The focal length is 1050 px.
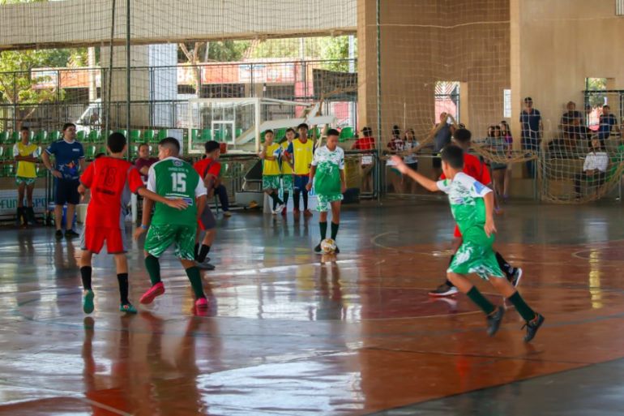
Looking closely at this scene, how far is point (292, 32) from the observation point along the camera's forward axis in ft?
112

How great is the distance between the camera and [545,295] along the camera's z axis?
11.1 m

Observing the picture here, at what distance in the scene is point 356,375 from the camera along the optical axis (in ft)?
24.0

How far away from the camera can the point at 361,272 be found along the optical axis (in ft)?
43.8

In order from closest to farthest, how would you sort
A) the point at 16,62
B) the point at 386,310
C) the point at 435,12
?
1. the point at 386,310
2. the point at 435,12
3. the point at 16,62

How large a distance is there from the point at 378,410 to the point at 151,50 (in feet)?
119

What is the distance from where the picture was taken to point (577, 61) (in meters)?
31.4

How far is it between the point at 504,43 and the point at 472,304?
81.4ft

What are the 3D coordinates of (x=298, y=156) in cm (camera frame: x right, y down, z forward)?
(-30, -114, 2341)

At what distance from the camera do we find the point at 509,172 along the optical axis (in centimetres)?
2856

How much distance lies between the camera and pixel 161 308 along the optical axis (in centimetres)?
1059

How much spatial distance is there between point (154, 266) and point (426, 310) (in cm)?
272

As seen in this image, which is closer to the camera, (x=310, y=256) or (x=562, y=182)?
(x=310, y=256)

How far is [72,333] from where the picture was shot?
921 cm

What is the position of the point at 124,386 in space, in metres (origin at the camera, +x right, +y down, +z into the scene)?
(-1.27, 1.20, 7.10)

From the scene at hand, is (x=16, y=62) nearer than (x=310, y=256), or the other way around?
(x=310, y=256)

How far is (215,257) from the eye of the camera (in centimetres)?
1529

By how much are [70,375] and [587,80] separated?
27.1 m

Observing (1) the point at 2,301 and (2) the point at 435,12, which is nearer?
(1) the point at 2,301

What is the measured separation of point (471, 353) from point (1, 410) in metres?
3.48

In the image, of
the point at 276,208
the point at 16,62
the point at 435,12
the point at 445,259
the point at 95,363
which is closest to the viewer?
the point at 95,363

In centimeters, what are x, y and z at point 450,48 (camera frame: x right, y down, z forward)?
(453, -520, 3425)

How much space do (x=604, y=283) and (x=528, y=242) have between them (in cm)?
497
